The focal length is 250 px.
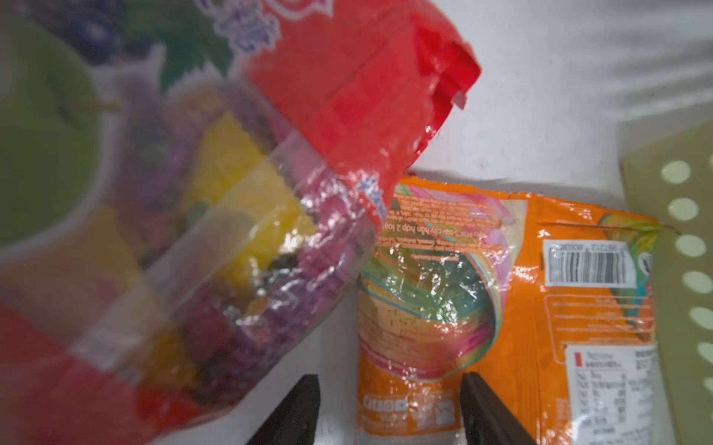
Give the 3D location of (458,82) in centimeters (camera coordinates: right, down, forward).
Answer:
(2.5, -4.3, 7.4)

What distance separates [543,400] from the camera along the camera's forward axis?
94 millimetres

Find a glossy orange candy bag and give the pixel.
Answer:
[502, 292]

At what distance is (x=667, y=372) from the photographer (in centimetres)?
12.1

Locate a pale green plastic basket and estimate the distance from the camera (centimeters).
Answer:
(651,192), 11.3 centimeters

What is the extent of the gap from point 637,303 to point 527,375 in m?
0.054

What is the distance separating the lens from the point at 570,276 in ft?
0.333

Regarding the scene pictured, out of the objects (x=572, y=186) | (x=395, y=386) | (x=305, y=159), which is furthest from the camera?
(x=572, y=186)

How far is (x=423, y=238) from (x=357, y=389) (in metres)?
0.069

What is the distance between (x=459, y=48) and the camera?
66 millimetres

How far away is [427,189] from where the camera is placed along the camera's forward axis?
0.101 metres

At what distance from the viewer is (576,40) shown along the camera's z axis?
5.13 inches

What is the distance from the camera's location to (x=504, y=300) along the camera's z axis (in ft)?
0.326

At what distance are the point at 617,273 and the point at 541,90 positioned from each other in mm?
89

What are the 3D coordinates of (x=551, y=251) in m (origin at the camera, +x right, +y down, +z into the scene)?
(0.072, 0.006, 0.103)

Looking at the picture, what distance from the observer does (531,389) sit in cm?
9.5

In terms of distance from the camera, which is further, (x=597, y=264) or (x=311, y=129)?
(x=597, y=264)

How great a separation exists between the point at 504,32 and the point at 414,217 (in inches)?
4.25
